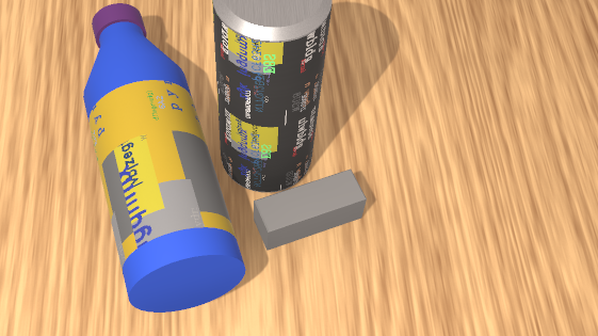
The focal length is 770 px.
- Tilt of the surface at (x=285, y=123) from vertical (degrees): 0
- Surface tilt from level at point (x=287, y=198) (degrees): 0
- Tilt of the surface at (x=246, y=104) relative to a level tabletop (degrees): 90
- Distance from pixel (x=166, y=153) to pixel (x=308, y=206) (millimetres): 81
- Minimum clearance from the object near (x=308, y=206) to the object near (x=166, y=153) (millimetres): 17
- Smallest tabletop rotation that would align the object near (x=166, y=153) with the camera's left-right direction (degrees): 72
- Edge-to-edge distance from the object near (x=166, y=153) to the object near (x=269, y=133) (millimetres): 9
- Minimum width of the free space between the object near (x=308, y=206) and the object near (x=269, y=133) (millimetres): 10
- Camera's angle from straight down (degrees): 33
